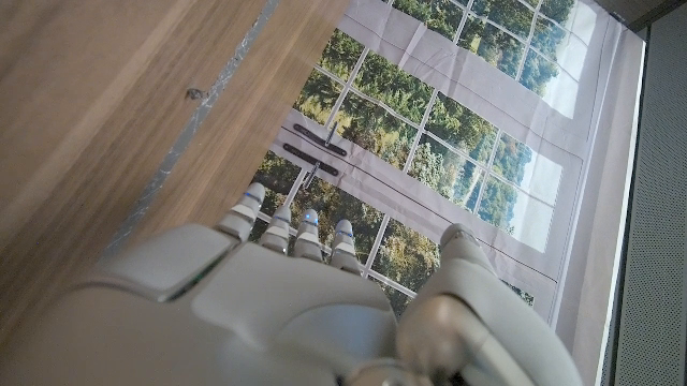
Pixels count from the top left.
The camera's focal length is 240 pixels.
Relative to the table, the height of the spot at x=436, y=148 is 33.0cm.
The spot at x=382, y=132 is 19.8cm above the table.
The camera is 12.0cm above the table.
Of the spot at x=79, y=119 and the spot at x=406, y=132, the spot at x=79, y=119 is lower.
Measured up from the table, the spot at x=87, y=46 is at 0.0cm.
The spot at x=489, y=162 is 47.1cm above the table.
